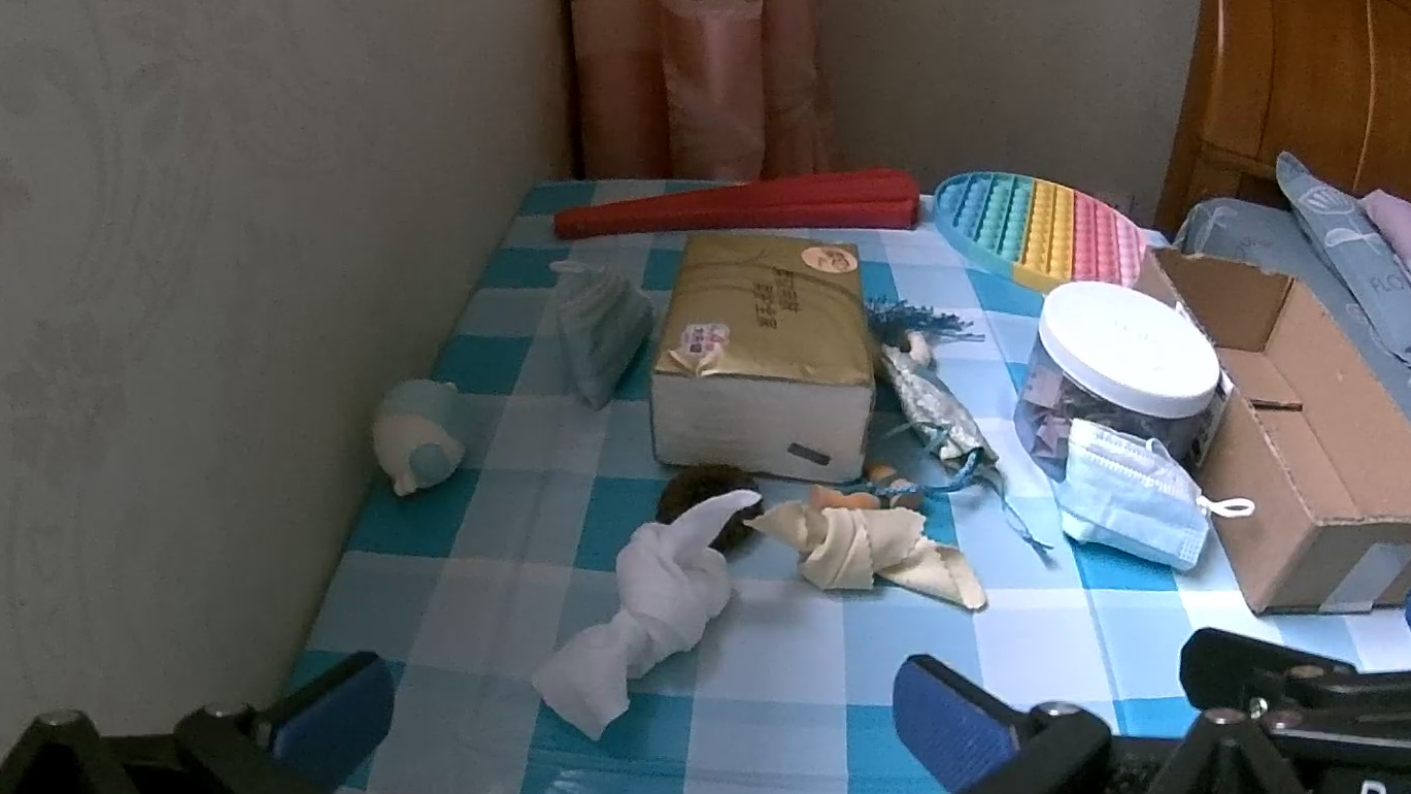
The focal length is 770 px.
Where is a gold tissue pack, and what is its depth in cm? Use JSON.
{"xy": [762, 359], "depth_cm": 31.3}
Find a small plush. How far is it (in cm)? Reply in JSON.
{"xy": [422, 434], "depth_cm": 32.6}
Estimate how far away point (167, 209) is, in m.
0.192
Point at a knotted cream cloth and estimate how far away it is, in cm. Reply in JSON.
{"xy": [871, 555], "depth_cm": 29.2}
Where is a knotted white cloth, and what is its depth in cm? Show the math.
Location: (642, 610)
Endpoints: (567, 722), (738, 489)
Size in pixels = √((738 − 567)² + (722 − 489)²) = 289 px
Physical size ≈ 10.2 cm
Distance from the camera = focal length × physical size / size in pixels = 770 × 10.2 / 289 = 27.2 cm
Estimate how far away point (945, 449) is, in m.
0.331
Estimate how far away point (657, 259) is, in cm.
50.1
